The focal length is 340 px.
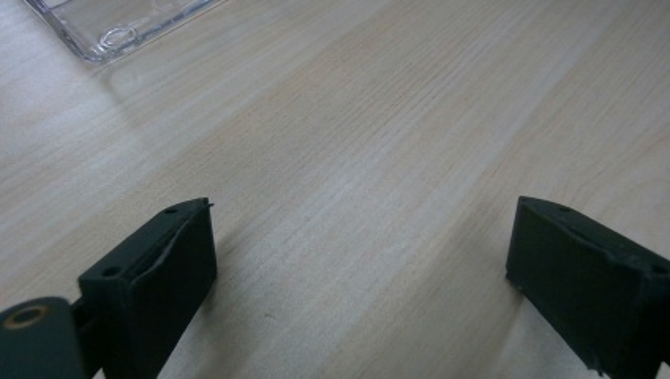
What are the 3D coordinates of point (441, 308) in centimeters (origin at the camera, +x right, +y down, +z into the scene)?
(3.1, 3.5, 10.1)

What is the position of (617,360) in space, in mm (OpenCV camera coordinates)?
(49, 30, 60)

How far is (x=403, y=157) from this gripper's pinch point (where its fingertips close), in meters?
0.028

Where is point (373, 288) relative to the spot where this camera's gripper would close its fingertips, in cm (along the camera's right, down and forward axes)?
(0.2, 2.2, -1.0)

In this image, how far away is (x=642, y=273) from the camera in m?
0.056

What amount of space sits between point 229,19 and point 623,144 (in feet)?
0.578

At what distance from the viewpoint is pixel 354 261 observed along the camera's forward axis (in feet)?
0.352

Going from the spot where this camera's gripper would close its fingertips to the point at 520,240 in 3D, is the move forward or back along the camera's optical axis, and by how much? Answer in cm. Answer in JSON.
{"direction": "back", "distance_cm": 3.1}

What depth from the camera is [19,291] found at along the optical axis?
10.2cm

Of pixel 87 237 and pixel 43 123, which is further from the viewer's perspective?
pixel 43 123

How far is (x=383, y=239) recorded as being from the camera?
11.1cm

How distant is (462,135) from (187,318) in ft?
0.363

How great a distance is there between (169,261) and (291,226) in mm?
47

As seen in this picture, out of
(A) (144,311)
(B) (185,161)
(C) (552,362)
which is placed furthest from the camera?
(B) (185,161)

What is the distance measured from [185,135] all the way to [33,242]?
0.059 m

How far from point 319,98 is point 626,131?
0.398 ft

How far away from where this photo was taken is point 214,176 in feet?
0.399

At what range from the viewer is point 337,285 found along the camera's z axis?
0.104m

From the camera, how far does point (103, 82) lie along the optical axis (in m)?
0.143

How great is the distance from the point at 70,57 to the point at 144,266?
13.9cm

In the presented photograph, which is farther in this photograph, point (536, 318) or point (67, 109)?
point (67, 109)

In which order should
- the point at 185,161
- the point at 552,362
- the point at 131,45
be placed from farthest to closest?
1. the point at 131,45
2. the point at 185,161
3. the point at 552,362

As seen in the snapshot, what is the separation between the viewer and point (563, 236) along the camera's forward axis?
70mm

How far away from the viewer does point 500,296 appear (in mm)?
103

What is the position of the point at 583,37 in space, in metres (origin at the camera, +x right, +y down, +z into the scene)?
(0.117, -0.072, 0.161)

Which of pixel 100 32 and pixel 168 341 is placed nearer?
pixel 168 341

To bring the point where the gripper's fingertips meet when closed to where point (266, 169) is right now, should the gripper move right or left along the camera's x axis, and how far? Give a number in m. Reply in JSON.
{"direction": "left", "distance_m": 0.034}
